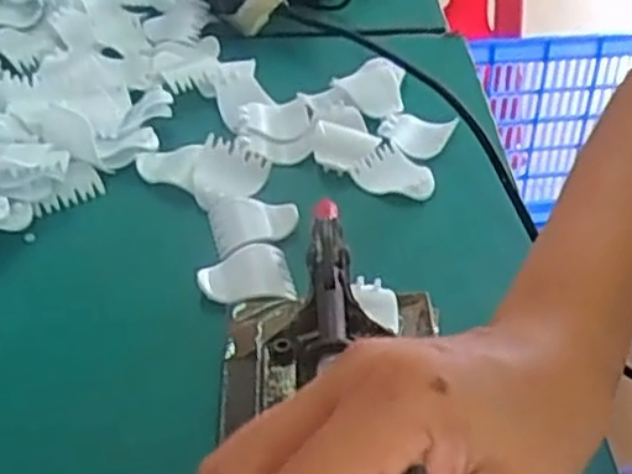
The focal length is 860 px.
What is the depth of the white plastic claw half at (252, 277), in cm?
43.0
